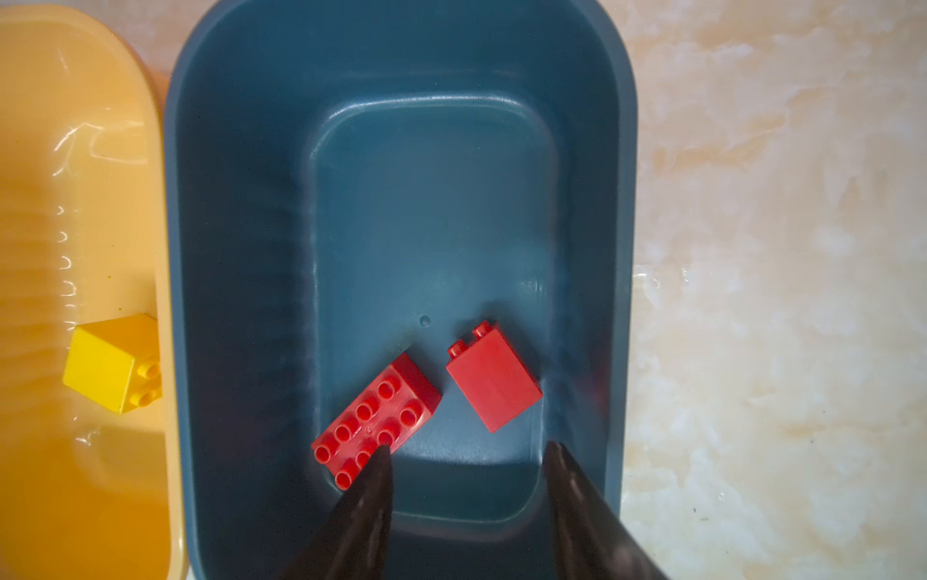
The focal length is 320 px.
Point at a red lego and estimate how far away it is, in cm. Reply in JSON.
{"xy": [397, 403], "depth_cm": 16.0}
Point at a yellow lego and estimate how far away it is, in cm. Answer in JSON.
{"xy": [111, 369], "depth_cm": 16.6}
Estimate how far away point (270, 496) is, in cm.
16.2
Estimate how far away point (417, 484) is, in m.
0.181
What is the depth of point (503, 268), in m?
0.167
